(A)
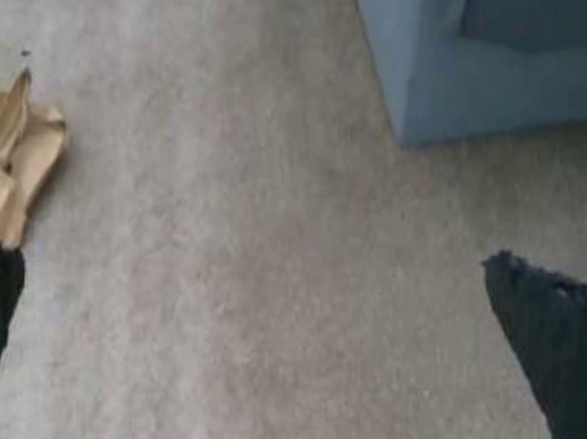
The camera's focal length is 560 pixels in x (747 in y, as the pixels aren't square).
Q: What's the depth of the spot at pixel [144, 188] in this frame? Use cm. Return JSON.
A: {"result_cm": 57.7}
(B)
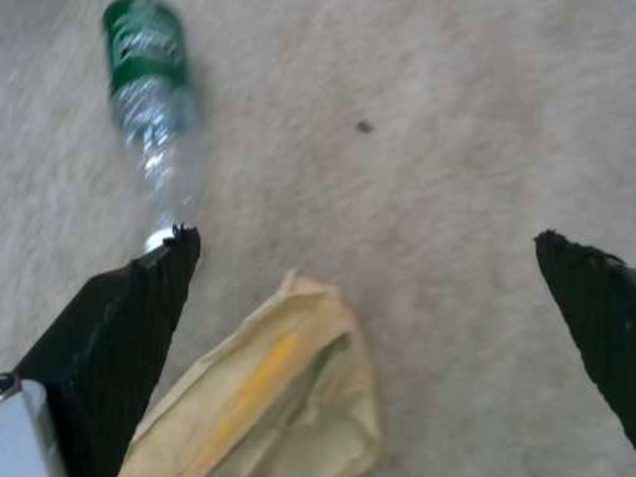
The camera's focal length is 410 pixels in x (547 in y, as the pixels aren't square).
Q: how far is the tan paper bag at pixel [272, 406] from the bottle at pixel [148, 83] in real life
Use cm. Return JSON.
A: {"result_cm": 17.9}
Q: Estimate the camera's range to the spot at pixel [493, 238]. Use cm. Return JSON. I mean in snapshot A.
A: {"result_cm": 54.1}
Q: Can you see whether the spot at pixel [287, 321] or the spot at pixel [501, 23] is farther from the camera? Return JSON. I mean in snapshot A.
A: {"result": "spot at pixel [287, 321]"}
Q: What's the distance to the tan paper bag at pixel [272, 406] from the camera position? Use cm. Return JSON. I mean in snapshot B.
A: {"result_cm": 21.0}
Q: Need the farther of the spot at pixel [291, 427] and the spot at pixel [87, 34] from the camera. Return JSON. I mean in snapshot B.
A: {"result": "spot at pixel [87, 34]"}
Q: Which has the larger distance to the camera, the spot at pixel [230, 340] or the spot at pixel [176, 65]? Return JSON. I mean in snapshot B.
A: {"result": "spot at pixel [176, 65]"}
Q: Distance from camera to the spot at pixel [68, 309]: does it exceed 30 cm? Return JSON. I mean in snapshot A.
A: {"result": true}
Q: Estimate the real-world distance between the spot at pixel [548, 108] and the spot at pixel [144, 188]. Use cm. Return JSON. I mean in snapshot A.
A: {"result_cm": 40.5}
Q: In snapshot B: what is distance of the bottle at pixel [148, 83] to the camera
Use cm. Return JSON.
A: {"result_cm": 27.3}
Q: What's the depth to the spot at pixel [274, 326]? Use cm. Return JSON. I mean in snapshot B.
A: {"result_cm": 22.6}
